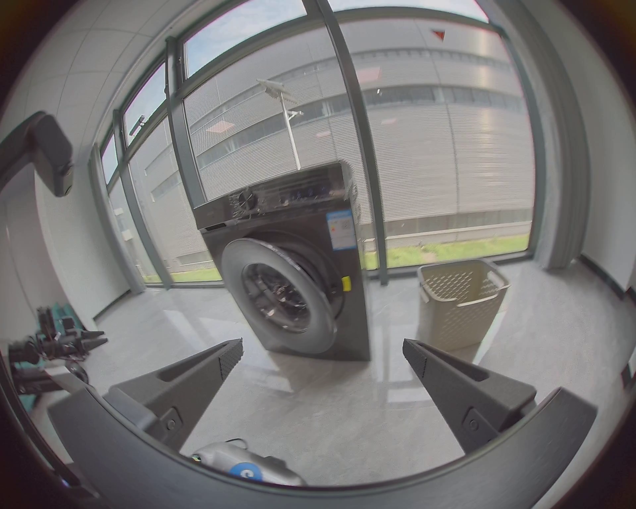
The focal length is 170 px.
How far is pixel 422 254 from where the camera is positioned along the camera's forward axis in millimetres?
1195

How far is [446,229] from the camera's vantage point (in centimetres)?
106.9

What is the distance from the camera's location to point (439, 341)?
604mm

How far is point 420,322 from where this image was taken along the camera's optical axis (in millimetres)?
738

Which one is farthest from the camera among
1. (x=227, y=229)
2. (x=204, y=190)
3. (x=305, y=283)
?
(x=204, y=190)

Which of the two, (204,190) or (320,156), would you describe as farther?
(204,190)

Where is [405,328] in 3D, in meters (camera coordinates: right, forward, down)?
(0.469, 0.827, 0.407)

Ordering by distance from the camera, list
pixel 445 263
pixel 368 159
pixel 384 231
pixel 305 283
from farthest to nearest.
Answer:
pixel 384 231 > pixel 368 159 > pixel 445 263 > pixel 305 283

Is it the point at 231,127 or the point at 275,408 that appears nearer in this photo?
the point at 275,408

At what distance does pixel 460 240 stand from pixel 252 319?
148.4 centimetres

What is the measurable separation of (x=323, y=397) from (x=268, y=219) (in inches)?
29.26

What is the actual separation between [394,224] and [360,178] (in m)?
0.395

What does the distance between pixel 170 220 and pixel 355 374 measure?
7.799ft

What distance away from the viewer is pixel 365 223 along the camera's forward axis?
1.151m

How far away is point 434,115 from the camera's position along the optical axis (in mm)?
744

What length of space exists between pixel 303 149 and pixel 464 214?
4.037 ft

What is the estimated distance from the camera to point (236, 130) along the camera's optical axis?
1078 millimetres

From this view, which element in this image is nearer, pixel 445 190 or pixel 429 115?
pixel 429 115

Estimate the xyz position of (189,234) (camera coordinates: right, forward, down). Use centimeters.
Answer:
(-145.8, 165.9, -22.5)

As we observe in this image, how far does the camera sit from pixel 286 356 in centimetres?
84.3

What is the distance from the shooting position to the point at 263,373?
29.78 inches

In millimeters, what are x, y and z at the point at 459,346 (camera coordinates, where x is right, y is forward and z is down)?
(653, 592, 427)

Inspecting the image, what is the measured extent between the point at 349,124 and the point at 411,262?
1.090m
